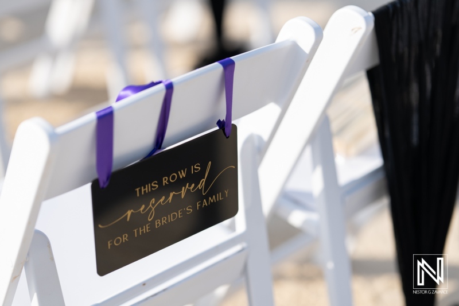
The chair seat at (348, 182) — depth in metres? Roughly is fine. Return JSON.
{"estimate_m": 1.53}
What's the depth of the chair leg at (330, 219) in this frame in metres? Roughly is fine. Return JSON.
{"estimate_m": 1.46}
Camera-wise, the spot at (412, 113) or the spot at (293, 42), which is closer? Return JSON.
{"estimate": "spot at (293, 42)"}
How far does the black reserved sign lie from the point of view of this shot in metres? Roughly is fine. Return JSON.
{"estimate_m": 1.14}
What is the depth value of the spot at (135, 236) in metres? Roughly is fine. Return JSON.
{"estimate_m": 1.14}
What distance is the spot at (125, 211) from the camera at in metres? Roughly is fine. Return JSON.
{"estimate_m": 1.11}
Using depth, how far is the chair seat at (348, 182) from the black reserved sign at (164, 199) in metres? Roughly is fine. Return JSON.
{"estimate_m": 0.48}
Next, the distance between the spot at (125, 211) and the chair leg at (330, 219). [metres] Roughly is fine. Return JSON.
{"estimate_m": 0.46}
